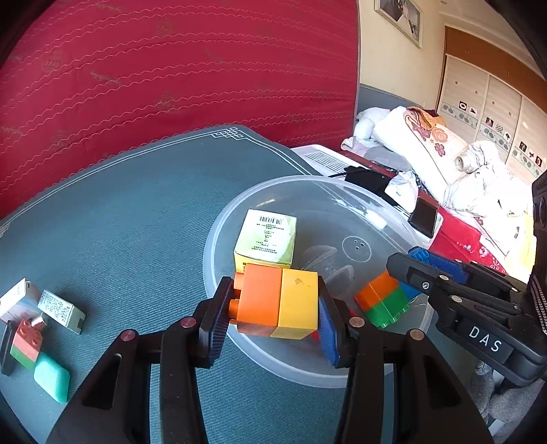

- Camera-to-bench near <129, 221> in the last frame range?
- ~9.0 in.
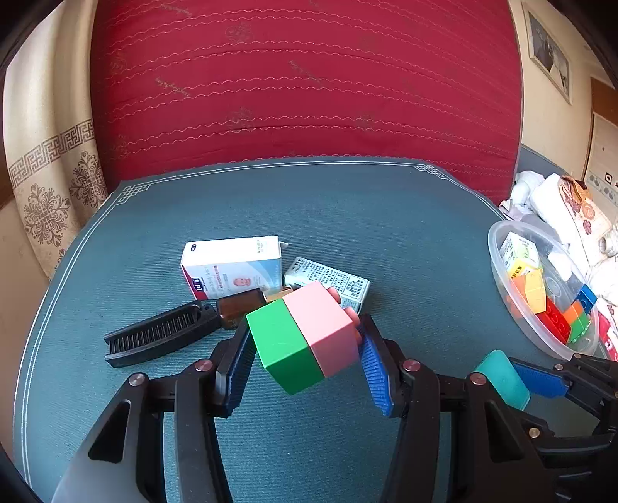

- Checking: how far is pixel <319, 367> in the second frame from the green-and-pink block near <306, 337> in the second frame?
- ~0.7 in.
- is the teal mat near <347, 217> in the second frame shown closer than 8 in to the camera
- Nope.
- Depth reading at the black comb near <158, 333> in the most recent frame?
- ~5.6 in.
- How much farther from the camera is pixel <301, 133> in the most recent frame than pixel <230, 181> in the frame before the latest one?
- 8.0 in.
